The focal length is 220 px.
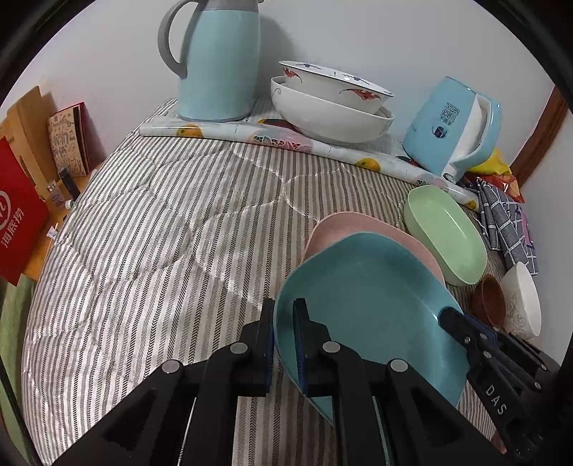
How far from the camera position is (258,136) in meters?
0.255

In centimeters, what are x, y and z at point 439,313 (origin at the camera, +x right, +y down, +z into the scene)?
(13.0, 5.3, 14.4)

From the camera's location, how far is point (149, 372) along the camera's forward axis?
117 mm

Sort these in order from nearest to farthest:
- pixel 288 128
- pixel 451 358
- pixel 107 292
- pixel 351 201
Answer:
pixel 451 358
pixel 107 292
pixel 351 201
pixel 288 128

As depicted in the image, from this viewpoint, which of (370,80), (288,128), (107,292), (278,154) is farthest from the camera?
(370,80)

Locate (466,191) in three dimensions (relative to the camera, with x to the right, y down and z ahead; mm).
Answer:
(348, -110, 298)

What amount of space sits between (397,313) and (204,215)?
0.188m

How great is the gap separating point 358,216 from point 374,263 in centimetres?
4.8

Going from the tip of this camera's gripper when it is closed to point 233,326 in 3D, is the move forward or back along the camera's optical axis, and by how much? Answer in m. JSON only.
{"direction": "forward", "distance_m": 0.020}

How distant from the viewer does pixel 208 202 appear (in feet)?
0.670

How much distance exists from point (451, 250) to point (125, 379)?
0.385m

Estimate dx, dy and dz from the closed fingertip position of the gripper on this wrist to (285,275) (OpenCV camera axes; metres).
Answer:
(0.002, -0.014, 0.048)

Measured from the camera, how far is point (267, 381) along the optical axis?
6.9 cm

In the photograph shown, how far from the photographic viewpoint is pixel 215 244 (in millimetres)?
182

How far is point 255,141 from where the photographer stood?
0.259m

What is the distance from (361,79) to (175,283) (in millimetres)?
432

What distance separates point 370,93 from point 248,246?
0.240 metres

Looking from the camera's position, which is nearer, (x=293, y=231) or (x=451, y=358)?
(x=451, y=358)

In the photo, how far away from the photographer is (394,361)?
68 mm

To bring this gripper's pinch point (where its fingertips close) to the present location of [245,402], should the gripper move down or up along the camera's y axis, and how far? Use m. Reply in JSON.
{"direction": "down", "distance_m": 0.069}

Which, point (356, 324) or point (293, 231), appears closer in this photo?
point (356, 324)

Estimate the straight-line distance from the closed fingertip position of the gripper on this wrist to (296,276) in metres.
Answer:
0.022

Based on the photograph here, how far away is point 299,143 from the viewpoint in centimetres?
26.0

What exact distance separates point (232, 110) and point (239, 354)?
0.328 meters

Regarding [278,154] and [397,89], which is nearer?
[278,154]

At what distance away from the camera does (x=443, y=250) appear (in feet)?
0.777

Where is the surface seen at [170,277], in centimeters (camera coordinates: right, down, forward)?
(-9.0, 2.3, 15.9)
